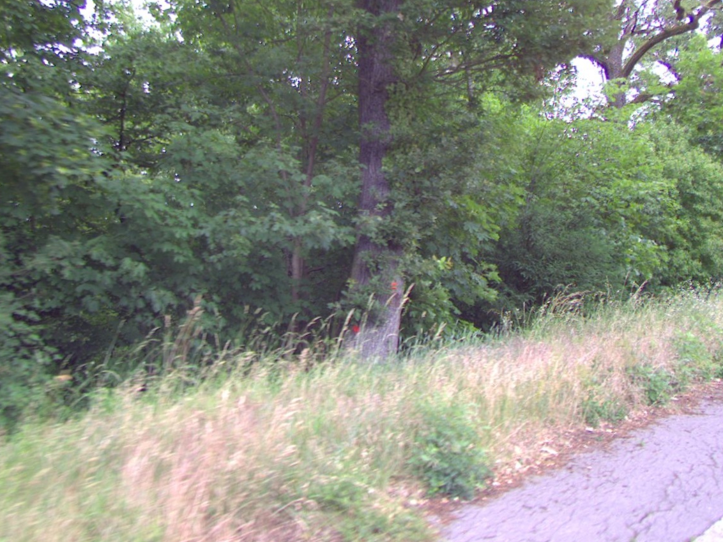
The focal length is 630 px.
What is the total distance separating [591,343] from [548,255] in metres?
5.28

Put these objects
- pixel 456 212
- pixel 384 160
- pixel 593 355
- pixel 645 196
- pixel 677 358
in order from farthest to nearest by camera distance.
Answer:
pixel 645 196 > pixel 456 212 > pixel 384 160 > pixel 677 358 > pixel 593 355

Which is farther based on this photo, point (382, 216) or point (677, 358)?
point (382, 216)

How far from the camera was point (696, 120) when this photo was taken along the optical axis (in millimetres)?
20391

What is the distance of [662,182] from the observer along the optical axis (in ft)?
46.2

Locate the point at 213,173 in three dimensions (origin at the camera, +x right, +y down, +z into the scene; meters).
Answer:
(-1.97, -1.24, 8.22)

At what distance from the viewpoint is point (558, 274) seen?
1265 cm

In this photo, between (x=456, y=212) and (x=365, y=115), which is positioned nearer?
(x=365, y=115)

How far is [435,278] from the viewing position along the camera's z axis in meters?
10.5

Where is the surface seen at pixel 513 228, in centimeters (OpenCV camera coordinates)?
(311, -86, 1383)

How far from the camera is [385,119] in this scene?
9038mm

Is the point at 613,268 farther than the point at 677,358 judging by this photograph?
Yes

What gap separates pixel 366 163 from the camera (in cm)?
852

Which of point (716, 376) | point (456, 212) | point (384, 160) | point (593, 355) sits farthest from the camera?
point (456, 212)

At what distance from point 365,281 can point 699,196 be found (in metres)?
11.4

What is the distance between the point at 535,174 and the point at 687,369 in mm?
8914

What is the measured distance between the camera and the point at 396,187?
8916 millimetres

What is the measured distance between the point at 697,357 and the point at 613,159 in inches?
384

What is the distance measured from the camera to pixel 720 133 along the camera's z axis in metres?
17.7

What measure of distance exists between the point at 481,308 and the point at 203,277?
20.8ft

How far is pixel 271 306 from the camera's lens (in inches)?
369

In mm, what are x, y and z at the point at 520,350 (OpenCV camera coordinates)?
(1735, 841, 7399)

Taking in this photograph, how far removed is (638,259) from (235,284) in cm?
1032
